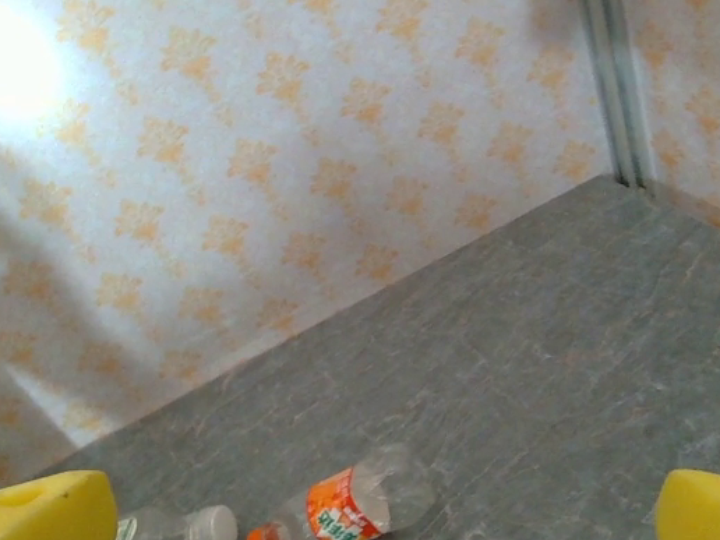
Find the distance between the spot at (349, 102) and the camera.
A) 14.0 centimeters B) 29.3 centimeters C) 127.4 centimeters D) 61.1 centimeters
D
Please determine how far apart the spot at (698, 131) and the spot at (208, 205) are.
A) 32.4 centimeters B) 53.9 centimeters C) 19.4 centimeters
B
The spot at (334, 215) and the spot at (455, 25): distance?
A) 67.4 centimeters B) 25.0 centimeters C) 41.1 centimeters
B
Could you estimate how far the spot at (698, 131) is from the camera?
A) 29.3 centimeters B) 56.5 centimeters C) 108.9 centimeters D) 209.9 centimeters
B
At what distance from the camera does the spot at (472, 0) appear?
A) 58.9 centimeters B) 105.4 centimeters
A
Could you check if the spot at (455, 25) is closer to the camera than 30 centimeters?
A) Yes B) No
B
